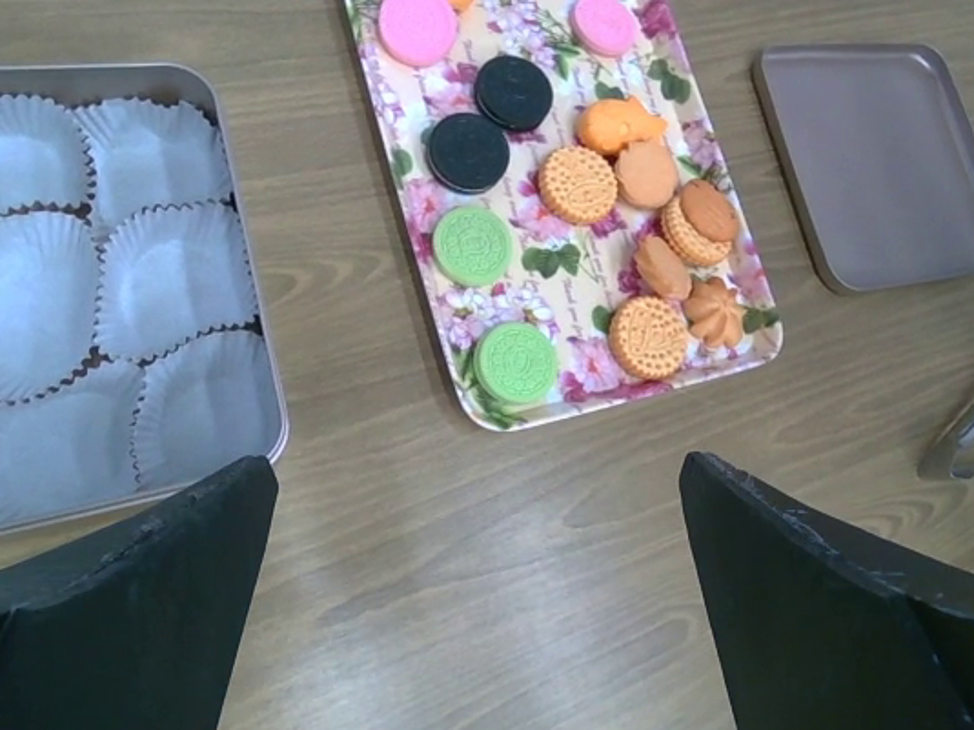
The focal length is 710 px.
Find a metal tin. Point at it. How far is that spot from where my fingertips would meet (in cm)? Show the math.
Where the fingertips would meet: pixel (474, 472), depth ≈ 14.9 cm
Metal tin: pixel (891, 190), depth ≈ 51.3 cm
Ahead = object depth − fingertip depth = 51.3 − 14.9 = 36.4 cm
Right of the fingertips ≈ 29.9 cm
Down from the fingertips ≈ -16.1 cm
Distance = √(ahead² + right² + down²) = √(36.4² + 29.9² + (-16.1)²) = 49.8 cm
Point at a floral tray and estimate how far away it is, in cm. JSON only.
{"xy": [572, 273], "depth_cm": 40.6}
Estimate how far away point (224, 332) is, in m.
0.32
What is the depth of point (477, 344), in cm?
37.6
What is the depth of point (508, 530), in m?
0.37
